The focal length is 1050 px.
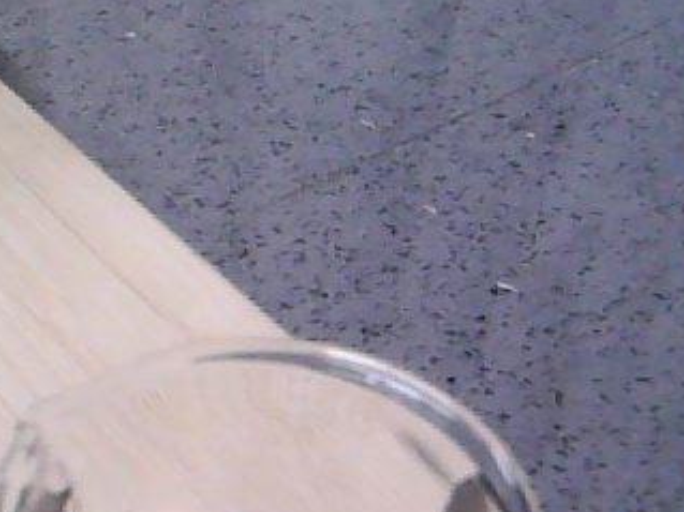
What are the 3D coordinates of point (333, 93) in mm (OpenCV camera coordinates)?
(-3, -47, 306)

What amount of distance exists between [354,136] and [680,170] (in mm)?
87

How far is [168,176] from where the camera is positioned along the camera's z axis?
0.27 m

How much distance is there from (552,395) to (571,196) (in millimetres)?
73

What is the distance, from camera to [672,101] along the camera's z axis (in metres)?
0.32

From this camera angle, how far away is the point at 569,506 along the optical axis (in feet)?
0.64

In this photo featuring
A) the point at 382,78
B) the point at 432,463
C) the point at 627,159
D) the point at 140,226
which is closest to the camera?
the point at 432,463

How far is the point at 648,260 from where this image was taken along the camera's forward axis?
0.839ft

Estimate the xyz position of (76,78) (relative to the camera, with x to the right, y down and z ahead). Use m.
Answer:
(-0.077, -0.052, 0.302)

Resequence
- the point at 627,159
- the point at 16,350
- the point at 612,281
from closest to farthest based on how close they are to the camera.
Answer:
the point at 16,350, the point at 612,281, the point at 627,159

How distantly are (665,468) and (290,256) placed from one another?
0.09 m

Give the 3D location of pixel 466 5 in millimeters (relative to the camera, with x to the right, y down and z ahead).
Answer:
(41, -83, 356)

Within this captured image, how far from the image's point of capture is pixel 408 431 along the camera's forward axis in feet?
0.36

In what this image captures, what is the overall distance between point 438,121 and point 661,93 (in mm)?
70

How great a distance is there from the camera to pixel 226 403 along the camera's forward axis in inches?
4.45

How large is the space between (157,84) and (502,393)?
0.14 metres

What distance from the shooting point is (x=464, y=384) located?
8.60 inches

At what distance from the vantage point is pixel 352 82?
0.31 m

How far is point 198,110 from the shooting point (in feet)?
0.96

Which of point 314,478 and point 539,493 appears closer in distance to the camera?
point 314,478

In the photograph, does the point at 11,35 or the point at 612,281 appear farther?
the point at 11,35

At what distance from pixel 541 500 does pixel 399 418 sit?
0.10 m

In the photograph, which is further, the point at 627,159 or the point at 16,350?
the point at 627,159
